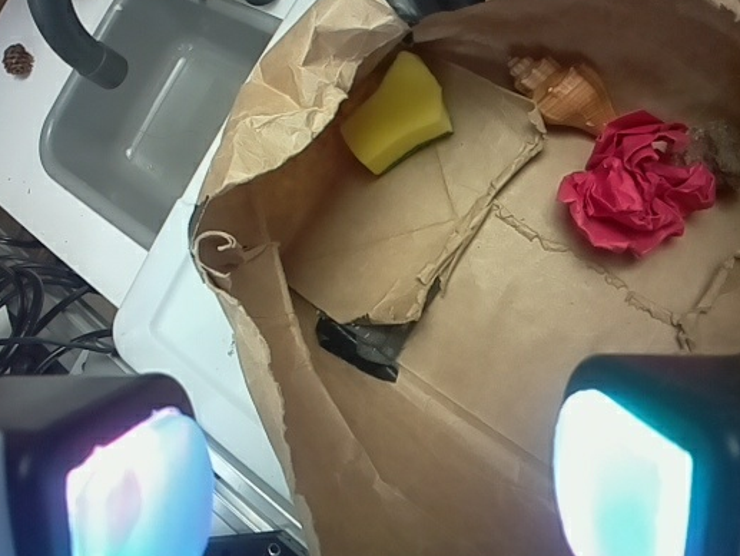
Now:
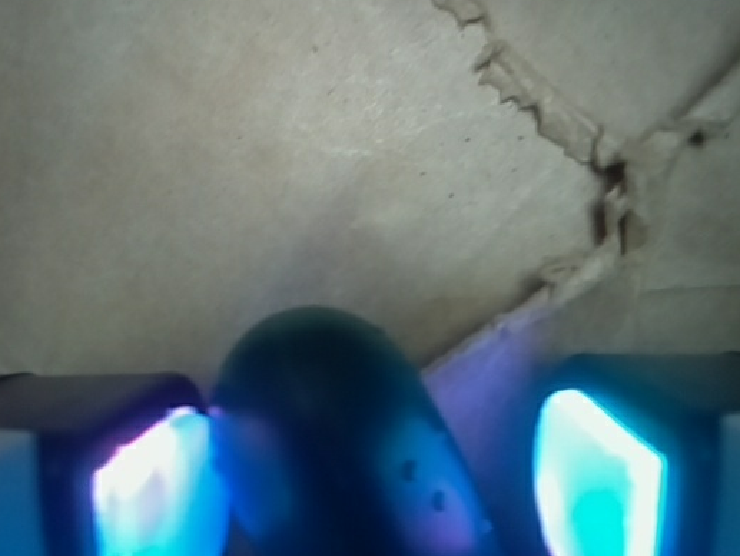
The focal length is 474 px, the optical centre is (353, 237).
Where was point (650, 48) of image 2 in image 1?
[682, 282]
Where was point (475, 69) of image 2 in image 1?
[625, 301]
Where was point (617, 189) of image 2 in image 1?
[682, 331]
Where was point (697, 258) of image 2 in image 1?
[716, 348]
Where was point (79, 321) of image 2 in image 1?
[508, 404]
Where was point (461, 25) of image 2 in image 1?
[617, 288]
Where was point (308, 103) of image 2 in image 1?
[574, 321]
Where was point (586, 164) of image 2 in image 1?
[670, 324]
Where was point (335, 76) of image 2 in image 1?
[581, 311]
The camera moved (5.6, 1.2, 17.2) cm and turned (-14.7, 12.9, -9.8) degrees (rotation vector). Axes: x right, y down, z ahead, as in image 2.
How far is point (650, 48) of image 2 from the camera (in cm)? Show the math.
Match in image 1: (682, 282)
Lens distortion: too large to triangulate
Depth by eye ≈ 6.8 cm
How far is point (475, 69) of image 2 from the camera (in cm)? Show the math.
Match in image 1: (625, 301)
Lens distortion: small
Corrected for the turn = (625, 301) rotated by (14.7, -12.9, 9.8) degrees = (492, 211)
Shift in y = 211 - 69 = 142 px
Pixels from centre = 211 - 237 = -26 px
Depth = (focal length × move down - pixels from centre × move ahead) / shift = (474 × 1.2 - (-26) × 17.2) / 142 = (568.8 - (-447.2)) / 142 = 1016 / 142 = 7.2 cm
